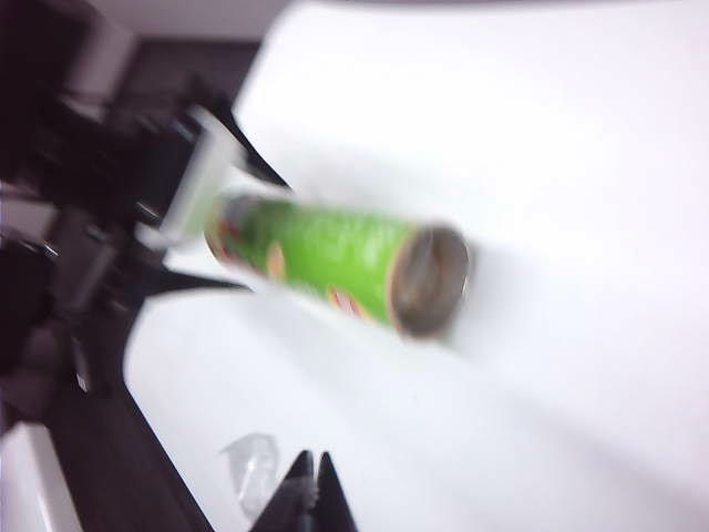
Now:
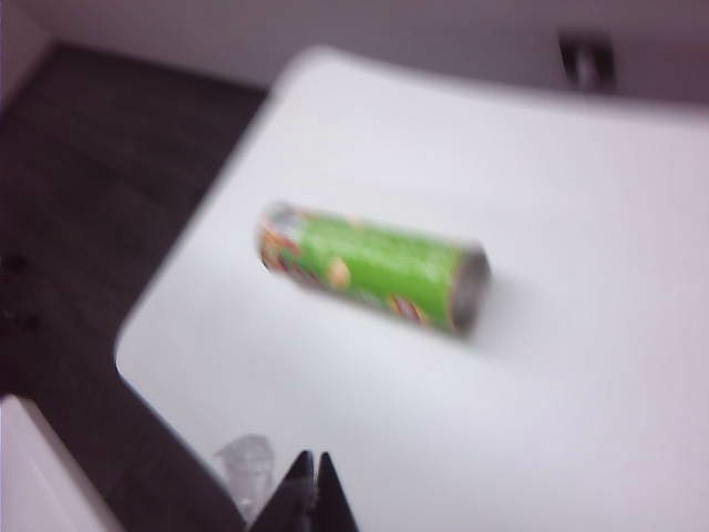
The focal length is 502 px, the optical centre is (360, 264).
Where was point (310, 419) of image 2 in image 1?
hidden
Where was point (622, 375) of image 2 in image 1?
[658, 472]
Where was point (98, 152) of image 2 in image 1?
hidden
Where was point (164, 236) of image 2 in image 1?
hidden
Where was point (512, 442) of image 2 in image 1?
out of view
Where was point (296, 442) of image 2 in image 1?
hidden
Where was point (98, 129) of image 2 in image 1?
hidden
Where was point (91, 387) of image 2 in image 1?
hidden
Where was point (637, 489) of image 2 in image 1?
out of view
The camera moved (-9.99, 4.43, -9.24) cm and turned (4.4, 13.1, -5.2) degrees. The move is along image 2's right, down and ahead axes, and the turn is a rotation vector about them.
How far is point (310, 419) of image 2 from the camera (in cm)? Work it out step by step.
Same point in image 1: hidden, so can't triangulate
Depth ~ 41.4 cm
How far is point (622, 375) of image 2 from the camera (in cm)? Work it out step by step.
Same point in image 1: (658, 472)
Lens distortion: small
With the camera's turn undone = (658, 472) rotated by (-4.4, -13.1, 5.2) degrees = (507, 516)
Disparity in y = 516 - 375 = 141 px
Pixels from centre = 516 - 264 = 252 px
Depth = (focal length * move down - pixels from centre * move ahead) / disparity = (502 * 4.43 - 252 * (-9.24)) / 141 = (2223.86 - (-2328.48)) / 141 = 4552.34 / 141 = 32.3 cm
